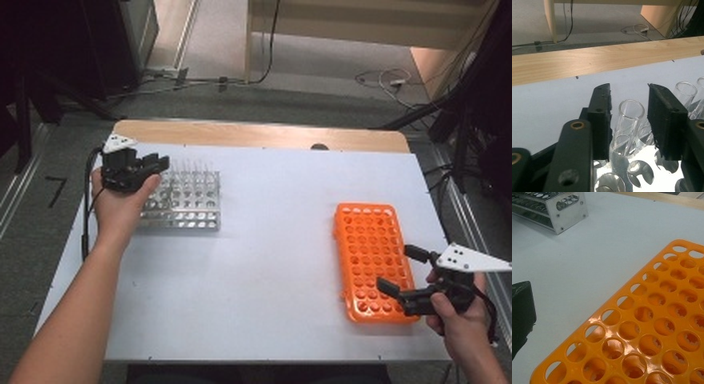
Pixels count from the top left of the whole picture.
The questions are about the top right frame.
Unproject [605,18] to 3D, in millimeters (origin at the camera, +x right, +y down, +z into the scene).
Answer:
(-32, -900, 2001)

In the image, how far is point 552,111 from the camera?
23.2 centimetres

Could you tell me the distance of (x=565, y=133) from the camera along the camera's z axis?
6.8cm

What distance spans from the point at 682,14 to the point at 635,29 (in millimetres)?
492

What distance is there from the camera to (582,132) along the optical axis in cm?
6.9

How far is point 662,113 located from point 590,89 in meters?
0.190

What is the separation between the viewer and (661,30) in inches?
74.32

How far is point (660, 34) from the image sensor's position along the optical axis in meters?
1.897

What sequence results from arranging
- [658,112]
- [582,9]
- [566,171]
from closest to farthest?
1. [566,171]
2. [658,112]
3. [582,9]

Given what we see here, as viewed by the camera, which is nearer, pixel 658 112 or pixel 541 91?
pixel 658 112

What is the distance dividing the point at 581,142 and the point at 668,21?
196.9cm

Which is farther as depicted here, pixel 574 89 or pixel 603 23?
pixel 603 23

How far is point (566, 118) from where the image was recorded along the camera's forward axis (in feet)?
0.746

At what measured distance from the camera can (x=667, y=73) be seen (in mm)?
321

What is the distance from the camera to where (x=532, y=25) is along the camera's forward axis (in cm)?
170.3

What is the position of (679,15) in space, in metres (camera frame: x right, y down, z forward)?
(0.715, -0.803, 1.708)

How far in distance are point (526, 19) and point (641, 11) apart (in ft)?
4.458
